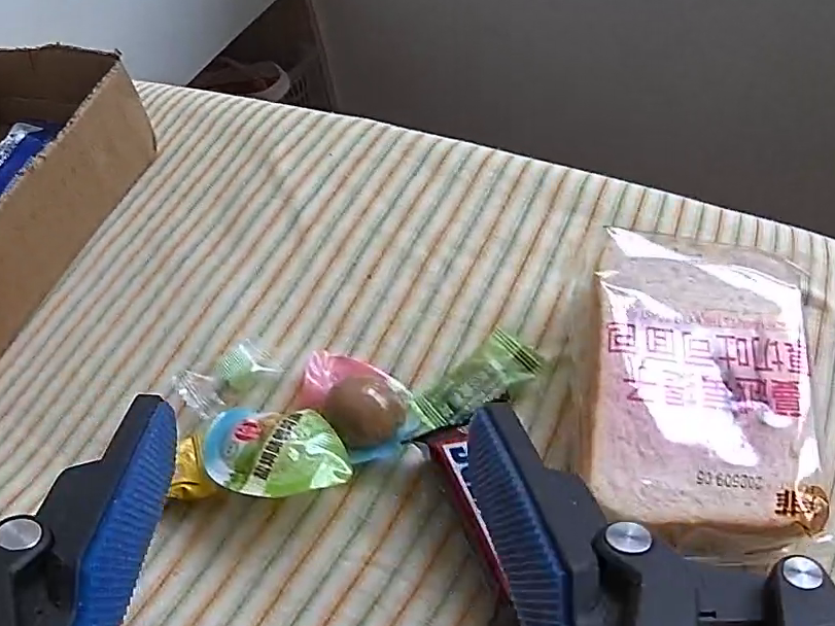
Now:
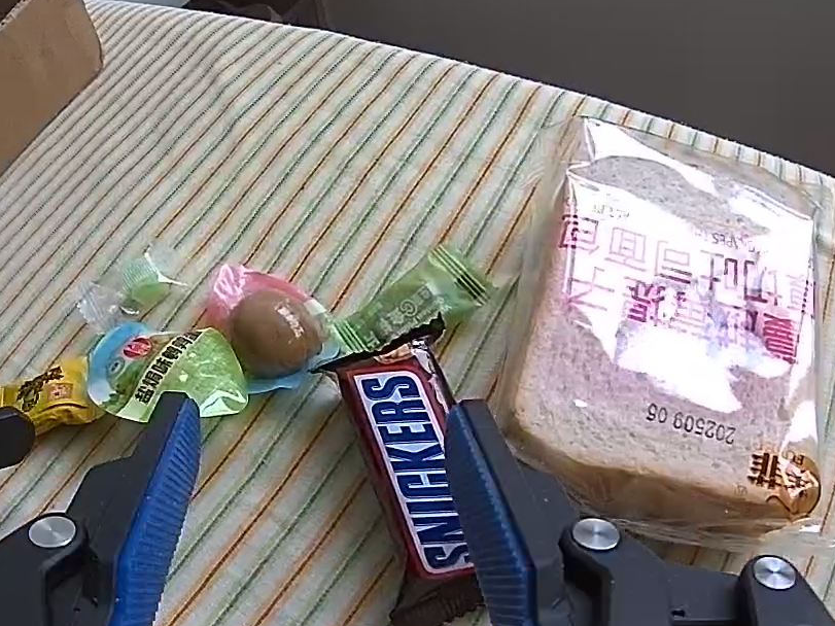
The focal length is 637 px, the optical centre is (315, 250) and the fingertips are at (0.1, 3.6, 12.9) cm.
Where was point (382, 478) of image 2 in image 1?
[473, 526]
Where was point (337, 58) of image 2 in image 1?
[384, 148]
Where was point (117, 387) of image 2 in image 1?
[235, 467]
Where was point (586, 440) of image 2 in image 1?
[649, 504]
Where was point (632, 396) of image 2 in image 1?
[678, 462]
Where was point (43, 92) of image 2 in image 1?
[108, 183]
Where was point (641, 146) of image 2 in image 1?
[655, 246]
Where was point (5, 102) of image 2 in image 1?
[75, 197]
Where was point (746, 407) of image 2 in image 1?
[765, 455]
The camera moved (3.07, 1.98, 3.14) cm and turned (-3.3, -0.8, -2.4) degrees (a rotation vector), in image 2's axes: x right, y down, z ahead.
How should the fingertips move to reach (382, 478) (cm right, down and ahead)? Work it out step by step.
Same point in image 1: (473, 526)
Lens distortion: too large to triangulate
Estimated depth ≈ 14.7 cm
Right of the camera ≈ 1.6 cm
Down from the camera ≈ 5.5 cm
From the fingertips = (right, down, depth) − fingertips = (1.6, 5.5, 14.7) − (0.1, 3.6, 12.9) = (1.5, 1.9, 1.8) cm
Is that point where the fingertips would close? no
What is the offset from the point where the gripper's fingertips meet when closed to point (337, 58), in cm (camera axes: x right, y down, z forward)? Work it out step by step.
Same point in image 1: (384, 148)
Lens distortion: small
Corrected for the turn = (384, 148) rotated by (3.3, 0.8, 2.4) degrees = (399, 113)
Parallax in x = 399 − 337 = 62 px
Pixels from centre = 399 − 315 = 84 px
Depth = (focal length × move right − pixels from centre × move ahead) ÷ parallax = (637 × 3.07 − 84 × 3.14) ÷ 62 = (1955.59 − 263.76) ÷ 62 = 1691.83 ÷ 62 = 27.3 cm
Right of the camera ≈ 1.0 cm
Down from the camera ≈ -8.6 cm
From the fingertips = (right, down, depth) − fingertips = (1.0, -8.6, 27.3) − (0.1, 3.6, 12.9) = (0.9, -12.2, 14.4) cm
Is that point where the fingertips would close? no
